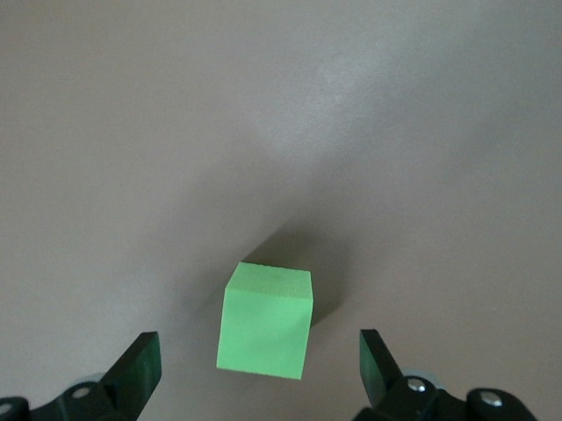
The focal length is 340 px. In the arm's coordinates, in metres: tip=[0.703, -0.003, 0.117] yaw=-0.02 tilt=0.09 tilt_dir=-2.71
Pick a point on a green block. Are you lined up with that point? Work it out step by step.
Green block: at (268, 300)
Going straight down, the gripper lands at: (280, 260)
Error right in the image ≈ -0.004 m
Error up in the image ≈ -0.012 m
Image right, in the arm's axes = (cos(yaw), sin(yaw)) = (cos(-0.02), sin(-0.02)) = (1.000, -0.020)
Image up, in the arm's axes = (-sin(yaw), cos(yaw)) = (0.020, 1.000)
Move = error right × image right + error up × image up = -0.004 × (1.000, -0.020) + (-0.012) × (0.020, 1.000) = (-0.004, -0.012) m
Target = tip + move = (0.703, -0.003) + (-0.004, -0.012) = (0.699, -0.015) m
Length of the move = √((-0.004)² + (-0.012)²) = 0.013 m
Lined up (within 0.02 m)? 0.013 < 0.02, so yes
